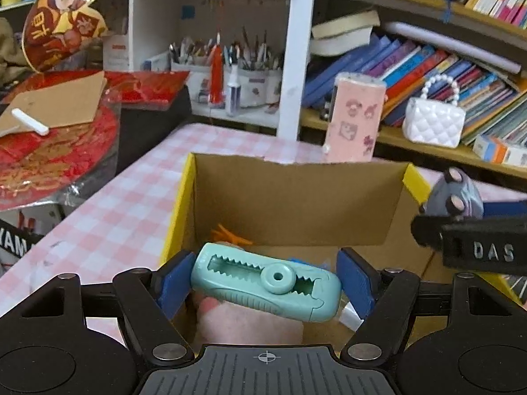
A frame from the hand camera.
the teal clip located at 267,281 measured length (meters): 0.060
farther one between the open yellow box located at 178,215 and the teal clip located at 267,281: open yellow box
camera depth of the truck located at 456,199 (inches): 7.2
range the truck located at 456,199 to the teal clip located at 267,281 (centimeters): 13.4
